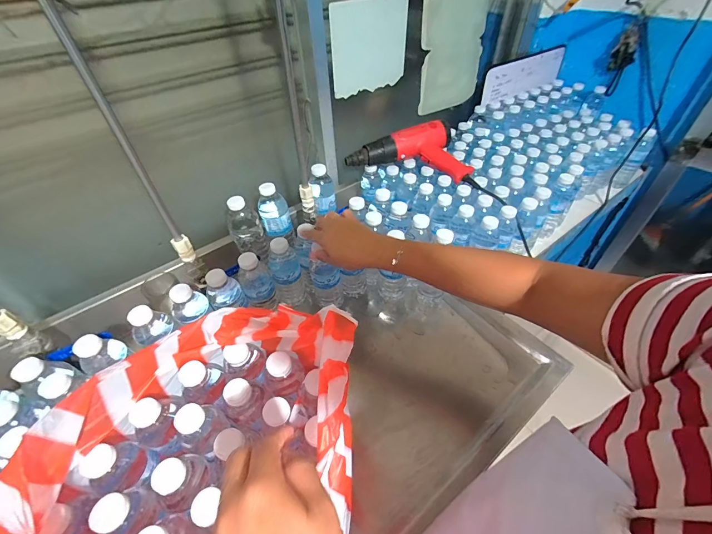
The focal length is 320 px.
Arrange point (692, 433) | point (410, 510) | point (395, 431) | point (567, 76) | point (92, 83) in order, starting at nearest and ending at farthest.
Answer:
point (692, 433), point (92, 83), point (410, 510), point (395, 431), point (567, 76)

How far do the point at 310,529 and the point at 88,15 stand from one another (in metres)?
0.89

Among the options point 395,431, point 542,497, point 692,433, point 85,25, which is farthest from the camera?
point 85,25

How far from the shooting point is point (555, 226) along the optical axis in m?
0.82

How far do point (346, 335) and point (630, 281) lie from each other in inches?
10.96

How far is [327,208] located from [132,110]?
474 mm

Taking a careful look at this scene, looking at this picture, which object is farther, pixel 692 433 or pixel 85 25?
pixel 85 25

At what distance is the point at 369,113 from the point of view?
1.00 meters

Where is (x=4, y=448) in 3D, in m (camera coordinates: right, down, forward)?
(-0.397, 0.204, 0.358)

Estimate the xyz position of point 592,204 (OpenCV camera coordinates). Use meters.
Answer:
(0.703, -0.185, 0.943)

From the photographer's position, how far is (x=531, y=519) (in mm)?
232

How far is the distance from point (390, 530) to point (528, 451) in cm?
26.6

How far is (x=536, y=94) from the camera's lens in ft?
3.38

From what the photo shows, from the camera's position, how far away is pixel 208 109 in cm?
79.1

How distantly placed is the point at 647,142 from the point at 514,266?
0.86m

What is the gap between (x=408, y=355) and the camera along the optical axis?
0.61 metres

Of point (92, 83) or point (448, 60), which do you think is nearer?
point (92, 83)

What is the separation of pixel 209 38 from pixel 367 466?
909mm

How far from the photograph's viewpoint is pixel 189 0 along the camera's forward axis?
2.102 ft

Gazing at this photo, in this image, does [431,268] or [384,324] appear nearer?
[431,268]

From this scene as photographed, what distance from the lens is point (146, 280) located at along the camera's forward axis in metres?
0.61

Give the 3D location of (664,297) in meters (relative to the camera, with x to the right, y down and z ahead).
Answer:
(0.249, 0.025, 0.256)

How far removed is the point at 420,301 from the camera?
0.66 meters
